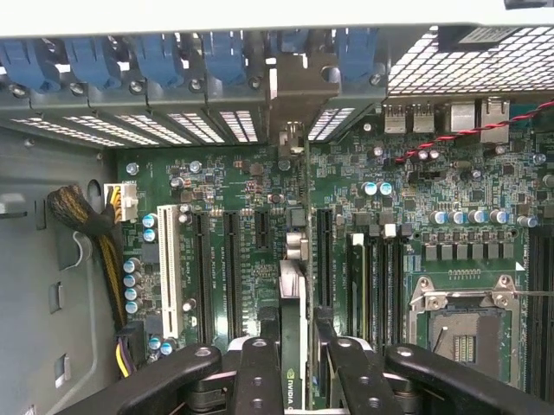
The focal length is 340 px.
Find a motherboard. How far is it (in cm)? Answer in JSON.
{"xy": [418, 258], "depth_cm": 22.9}
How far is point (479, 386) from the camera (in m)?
0.080
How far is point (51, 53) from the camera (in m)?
0.108
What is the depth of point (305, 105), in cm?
12.6
